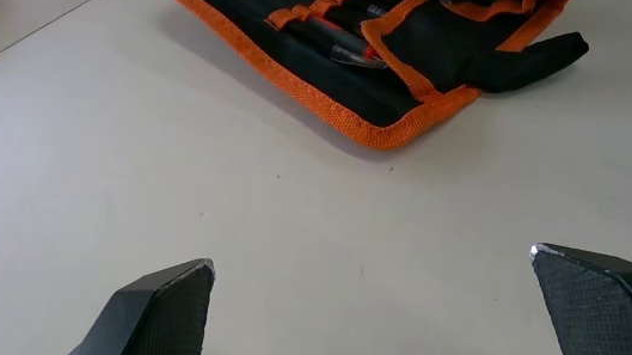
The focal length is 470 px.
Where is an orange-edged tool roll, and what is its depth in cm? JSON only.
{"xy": [385, 51], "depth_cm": 21.0}
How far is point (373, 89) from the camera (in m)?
0.200
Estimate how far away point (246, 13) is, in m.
0.229
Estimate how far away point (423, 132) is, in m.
0.190
